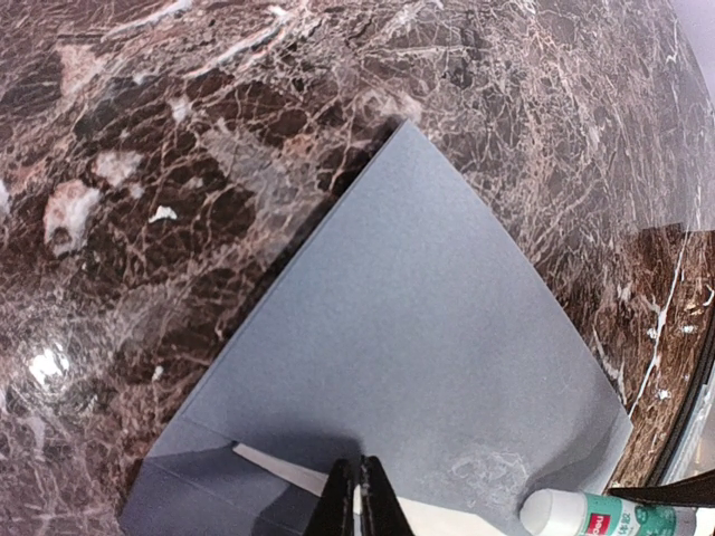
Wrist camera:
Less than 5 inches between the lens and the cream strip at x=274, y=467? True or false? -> True.
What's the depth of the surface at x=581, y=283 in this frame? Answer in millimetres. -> The camera is 140 millimetres from the surface at x=581, y=283.
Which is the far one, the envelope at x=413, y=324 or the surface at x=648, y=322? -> The surface at x=648, y=322 sits farther back.
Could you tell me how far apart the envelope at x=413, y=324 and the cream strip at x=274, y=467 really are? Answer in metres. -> It's about 0.053 metres.
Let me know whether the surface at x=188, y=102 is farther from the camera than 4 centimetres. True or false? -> True.
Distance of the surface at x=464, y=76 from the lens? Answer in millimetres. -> 114 millimetres or so.
